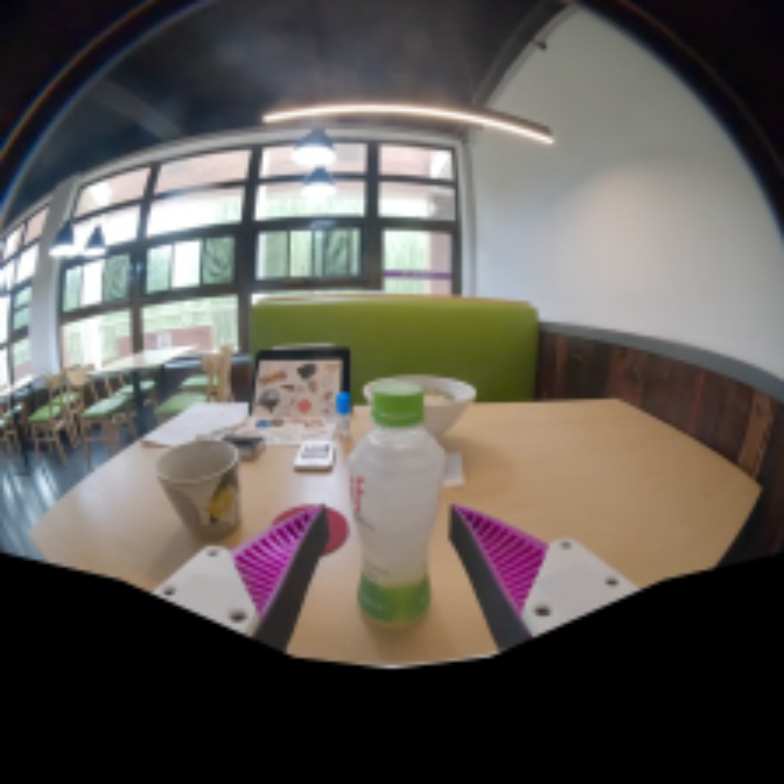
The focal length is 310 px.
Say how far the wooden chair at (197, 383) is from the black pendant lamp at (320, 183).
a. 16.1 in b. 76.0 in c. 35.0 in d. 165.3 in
b
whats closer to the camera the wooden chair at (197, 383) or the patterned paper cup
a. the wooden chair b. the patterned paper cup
b
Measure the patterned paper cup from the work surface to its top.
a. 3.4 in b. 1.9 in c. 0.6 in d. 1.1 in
a
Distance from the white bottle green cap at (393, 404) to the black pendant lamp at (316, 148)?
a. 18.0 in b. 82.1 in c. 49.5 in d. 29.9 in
b
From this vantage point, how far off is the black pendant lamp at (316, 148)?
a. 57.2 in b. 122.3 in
a
